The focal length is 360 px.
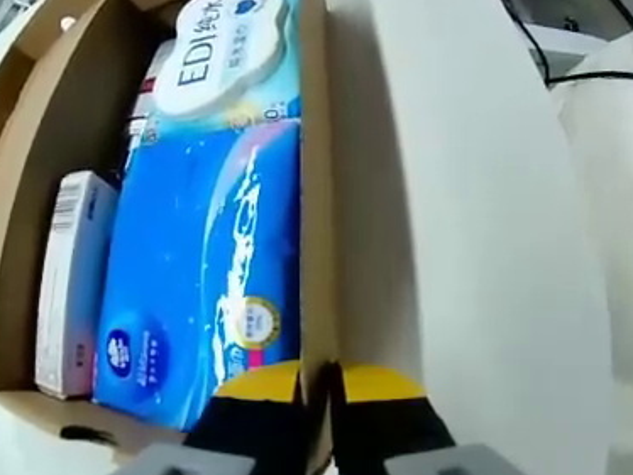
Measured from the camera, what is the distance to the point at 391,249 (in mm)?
186

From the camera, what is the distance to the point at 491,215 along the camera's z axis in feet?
0.586

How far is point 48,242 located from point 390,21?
28.0cm

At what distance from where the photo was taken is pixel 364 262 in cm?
18.7

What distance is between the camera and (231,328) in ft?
0.413

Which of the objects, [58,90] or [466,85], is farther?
[466,85]

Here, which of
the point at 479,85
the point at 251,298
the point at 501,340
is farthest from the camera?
the point at 479,85

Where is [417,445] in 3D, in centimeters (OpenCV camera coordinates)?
(2.3, 4.8, 6.9)

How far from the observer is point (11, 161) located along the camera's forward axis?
0.527 ft

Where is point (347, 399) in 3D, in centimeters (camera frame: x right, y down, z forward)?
(0.9, 4.5, 9.0)

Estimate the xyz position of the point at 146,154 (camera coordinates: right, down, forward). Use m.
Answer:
(-0.087, -0.041, 0.164)

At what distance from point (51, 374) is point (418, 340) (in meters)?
0.184

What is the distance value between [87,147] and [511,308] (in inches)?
10.34

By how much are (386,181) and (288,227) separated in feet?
0.265

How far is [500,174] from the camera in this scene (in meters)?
0.184

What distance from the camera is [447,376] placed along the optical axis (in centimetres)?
16.0

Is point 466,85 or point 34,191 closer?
point 34,191

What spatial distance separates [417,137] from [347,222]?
2.64 inches

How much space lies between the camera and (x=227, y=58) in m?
0.165

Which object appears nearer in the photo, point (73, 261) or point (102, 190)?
point (73, 261)

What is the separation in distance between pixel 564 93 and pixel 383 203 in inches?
7.47

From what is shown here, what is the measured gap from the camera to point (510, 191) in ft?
0.590

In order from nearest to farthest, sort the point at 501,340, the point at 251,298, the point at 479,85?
the point at 251,298
the point at 501,340
the point at 479,85
